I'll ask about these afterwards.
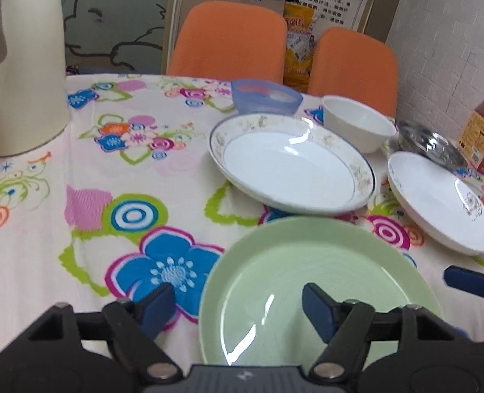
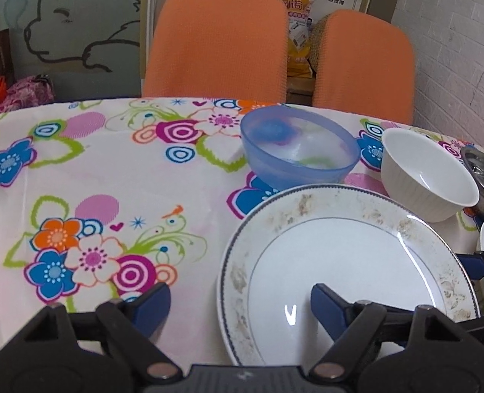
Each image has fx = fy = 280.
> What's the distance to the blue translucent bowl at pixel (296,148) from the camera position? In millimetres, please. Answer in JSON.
{"result_mm": 256}
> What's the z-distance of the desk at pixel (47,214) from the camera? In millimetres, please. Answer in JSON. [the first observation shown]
{"result_mm": 199}
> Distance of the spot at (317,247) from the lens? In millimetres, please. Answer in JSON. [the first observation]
{"result_mm": 202}
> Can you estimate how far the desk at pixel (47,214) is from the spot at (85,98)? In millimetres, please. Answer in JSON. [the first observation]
{"result_mm": 256}
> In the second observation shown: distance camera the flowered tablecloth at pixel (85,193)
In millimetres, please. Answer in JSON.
{"result_mm": 202}
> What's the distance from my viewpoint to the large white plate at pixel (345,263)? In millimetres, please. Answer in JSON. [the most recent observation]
{"result_mm": 175}
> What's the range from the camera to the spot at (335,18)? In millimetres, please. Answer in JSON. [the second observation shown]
{"result_mm": 674}
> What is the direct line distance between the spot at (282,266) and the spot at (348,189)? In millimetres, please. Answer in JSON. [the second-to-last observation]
{"result_mm": 138}
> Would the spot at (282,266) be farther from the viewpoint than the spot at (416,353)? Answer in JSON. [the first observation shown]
{"result": true}
